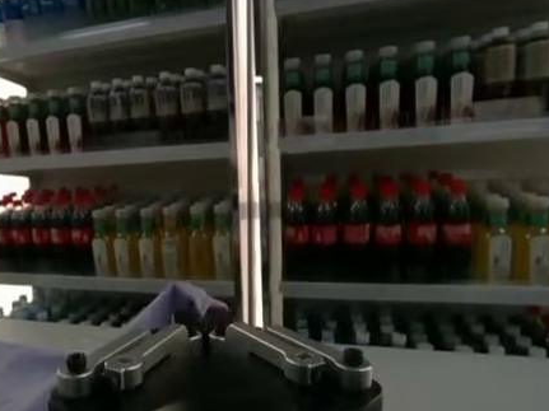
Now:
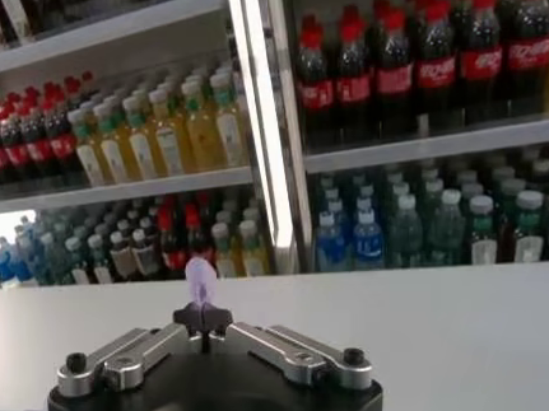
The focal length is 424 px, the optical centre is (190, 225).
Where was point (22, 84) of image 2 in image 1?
[57, 184]
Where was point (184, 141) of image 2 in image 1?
[183, 252]
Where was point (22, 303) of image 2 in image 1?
[33, 331]
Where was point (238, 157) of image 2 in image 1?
[226, 272]
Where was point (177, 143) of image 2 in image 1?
[177, 252]
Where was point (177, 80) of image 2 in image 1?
[187, 203]
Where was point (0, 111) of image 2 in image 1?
[35, 199]
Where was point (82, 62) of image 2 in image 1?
[113, 176]
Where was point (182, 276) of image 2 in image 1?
hidden
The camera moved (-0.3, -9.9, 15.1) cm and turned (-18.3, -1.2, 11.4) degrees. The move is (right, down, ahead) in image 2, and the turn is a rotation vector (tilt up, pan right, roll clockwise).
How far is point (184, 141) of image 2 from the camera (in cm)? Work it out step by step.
In image 1: (183, 252)
Lens distortion: small
Without the rotation = (183, 252) rotated by (18.3, 1.2, -11.4) degrees = (184, 115)
Parallax in y = 115 - 141 = -26 px
Pixels from centre = 115 - 225 = -110 px
Depth = (focal length * move down - pixels from centre * move ahead) / parallax = (424 * (-9.9) - (-110) * 15.1) / (-26) = (-4197.6 - (-1661)) / (-26) = -2536.6 / (-26) = 97.6 cm
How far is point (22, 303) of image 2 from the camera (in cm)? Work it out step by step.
In image 1: (33, 331)
Lens distortion: small
Without the rotation = (33, 331) rotated by (18.3, 1.2, -11.4) degrees = (58, 221)
Parallax in y = 221 - 303 = -82 px
Pixels from centre = 221 - 225 = -4 px
Depth = (focal length * move down - pixels from centre * move ahead) / parallax = (424 * (-9.9) - (-4) * 15.1) / (-82) = (-4197.6 - (-60.4)) / (-82) = -4137.2 / (-82) = 50.5 cm
